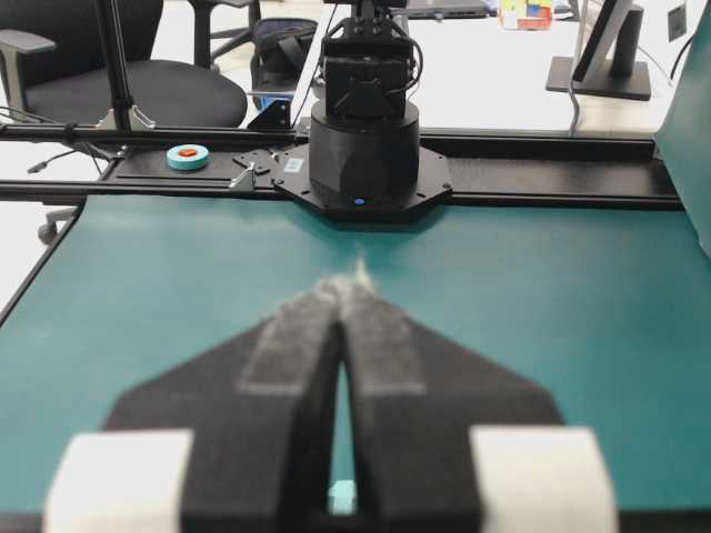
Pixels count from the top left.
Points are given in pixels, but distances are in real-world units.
<question>Please determine how far apart the spot at pixel column 144, row 324 and the spot at pixel column 617, row 359 are.</question>
<answer>402 mm.</answer>
<question>State how much farther from the camera the spot at pixel column 88, row 80 is than the spot at pixel column 578, row 252.</question>
<answer>1016 mm.</answer>
<question>Does the spot at pixel column 617, row 359 or the spot at pixel column 508, row 475 sit farther from the camera?</question>
<answer>The spot at pixel column 617, row 359.</answer>
